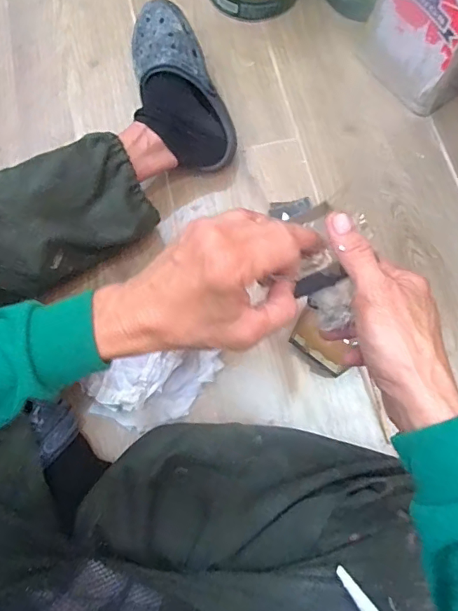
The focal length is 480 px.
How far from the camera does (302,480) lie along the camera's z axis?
51.2 centimetres

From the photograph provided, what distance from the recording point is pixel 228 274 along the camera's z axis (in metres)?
0.268

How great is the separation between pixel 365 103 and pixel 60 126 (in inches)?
18.08

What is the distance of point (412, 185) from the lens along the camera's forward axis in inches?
25.60

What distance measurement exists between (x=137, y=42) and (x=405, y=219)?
450 mm

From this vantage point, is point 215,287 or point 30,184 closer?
point 215,287

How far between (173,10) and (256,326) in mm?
532

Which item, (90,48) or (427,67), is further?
(90,48)

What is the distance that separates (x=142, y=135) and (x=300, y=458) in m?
0.418

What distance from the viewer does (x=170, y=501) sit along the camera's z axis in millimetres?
512

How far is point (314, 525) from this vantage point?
47.8 cm

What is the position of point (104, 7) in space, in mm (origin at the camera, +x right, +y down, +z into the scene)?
(-204, -487, 723)

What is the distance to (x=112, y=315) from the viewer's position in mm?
302

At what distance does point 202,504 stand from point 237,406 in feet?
0.430

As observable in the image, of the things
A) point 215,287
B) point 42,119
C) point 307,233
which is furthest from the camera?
point 42,119

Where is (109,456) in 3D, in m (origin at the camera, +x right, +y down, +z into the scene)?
(-0.142, 0.175, 0.586)

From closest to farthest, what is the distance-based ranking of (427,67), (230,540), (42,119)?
(230,540) < (427,67) < (42,119)

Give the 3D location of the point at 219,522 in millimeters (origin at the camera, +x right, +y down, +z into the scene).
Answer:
(-10, 212, 500)

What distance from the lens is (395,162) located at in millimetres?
659

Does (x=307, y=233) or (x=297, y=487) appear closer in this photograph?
(x=307, y=233)

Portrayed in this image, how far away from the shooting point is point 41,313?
312mm

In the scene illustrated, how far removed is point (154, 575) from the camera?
0.466 metres

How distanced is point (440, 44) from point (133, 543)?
0.669m
